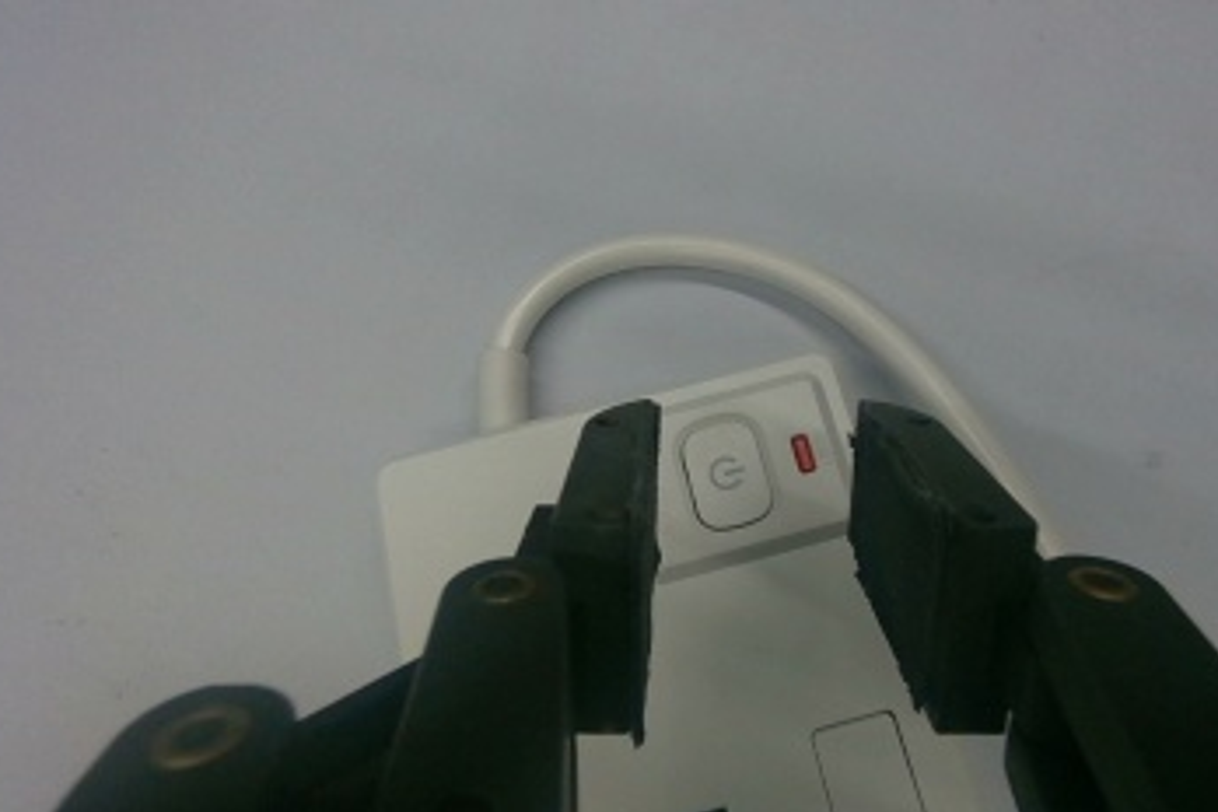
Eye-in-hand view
Let me know the length of the power button at column 719, row 449. (Unit: metres) A rough figure will do.
0.02 m.
Does the power button at column 719, row 449 measure less than 0.024 m from side to side?
A. No B. Yes
B
What's the straight distance from the white power strip at column 789, row 750 over to the red indicator light at column 806, row 460?
A. 0.05 m B. 0.07 m
A
